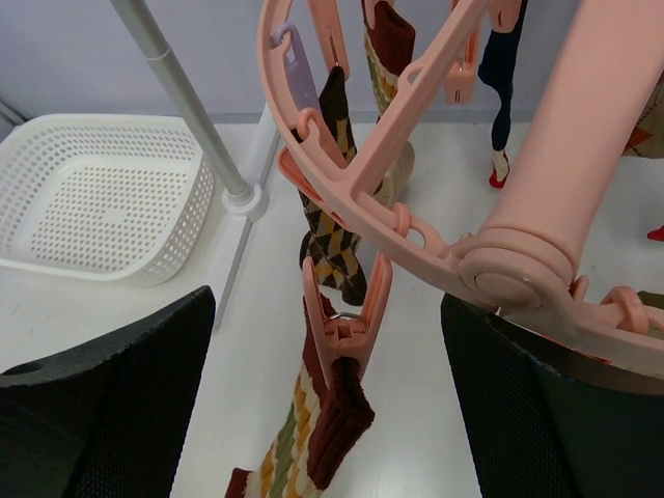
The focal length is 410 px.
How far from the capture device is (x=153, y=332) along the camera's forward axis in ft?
0.329

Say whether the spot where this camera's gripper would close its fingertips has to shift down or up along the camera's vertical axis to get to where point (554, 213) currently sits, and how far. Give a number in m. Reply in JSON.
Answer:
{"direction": "up", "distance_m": 0.027}

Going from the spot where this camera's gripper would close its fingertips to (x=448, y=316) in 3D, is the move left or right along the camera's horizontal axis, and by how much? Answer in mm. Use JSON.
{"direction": "right", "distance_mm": 42}

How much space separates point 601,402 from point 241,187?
0.489 m

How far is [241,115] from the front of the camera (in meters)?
0.664

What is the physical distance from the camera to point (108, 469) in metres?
0.080

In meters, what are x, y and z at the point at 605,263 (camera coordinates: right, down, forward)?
(0.294, 0.015, 0.435)

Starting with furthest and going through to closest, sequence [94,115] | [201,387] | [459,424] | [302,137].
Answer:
[94,115] > [201,387] > [459,424] > [302,137]

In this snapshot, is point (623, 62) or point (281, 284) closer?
point (623, 62)

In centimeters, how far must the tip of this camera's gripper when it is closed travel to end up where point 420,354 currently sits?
31.4

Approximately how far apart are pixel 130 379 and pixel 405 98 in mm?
124

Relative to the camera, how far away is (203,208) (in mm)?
536

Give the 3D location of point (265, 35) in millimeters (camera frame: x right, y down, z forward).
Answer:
(-30, -92, 174)

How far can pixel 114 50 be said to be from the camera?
23.26 inches

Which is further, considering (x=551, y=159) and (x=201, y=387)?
(x=201, y=387)

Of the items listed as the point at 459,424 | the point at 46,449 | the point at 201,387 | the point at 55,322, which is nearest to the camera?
the point at 46,449

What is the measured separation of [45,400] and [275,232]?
0.476m

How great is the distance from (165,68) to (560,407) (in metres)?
0.368

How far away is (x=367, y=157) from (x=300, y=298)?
36.4 cm

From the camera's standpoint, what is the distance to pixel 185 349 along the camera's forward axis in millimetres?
120

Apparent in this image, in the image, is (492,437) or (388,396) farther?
(388,396)

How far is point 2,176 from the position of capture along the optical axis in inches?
23.63

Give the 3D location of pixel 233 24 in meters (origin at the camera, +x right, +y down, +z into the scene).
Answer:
(-0.127, -0.286, 0.513)

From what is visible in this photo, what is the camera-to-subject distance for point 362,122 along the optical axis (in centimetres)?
59.3

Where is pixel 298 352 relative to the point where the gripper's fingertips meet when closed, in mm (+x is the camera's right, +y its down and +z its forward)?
(-37, 99, 310)

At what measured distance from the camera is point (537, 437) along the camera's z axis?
7.8cm

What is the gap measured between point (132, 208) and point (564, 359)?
62.9 centimetres
